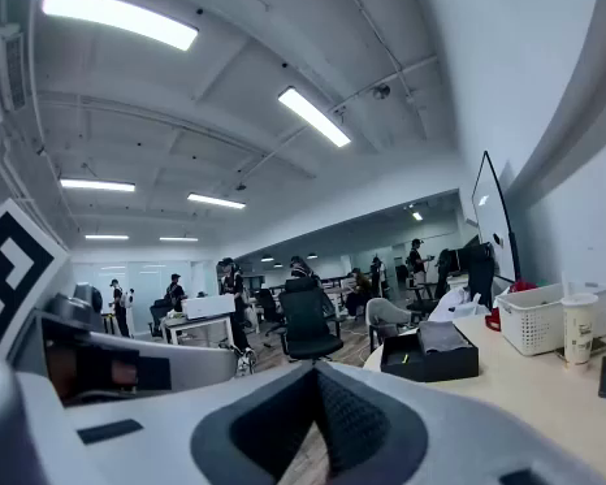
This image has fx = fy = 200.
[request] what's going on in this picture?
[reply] a wide-angle view of an office-like room with several people standing around, desks and chairs, and a table on the right holding a black open box, a white basket and a cup.
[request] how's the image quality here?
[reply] a bit soft, with strong fisheye distortion
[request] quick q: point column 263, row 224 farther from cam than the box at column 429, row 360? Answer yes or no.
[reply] yes
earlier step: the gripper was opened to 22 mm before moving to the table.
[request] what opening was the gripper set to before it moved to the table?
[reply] 22 mm
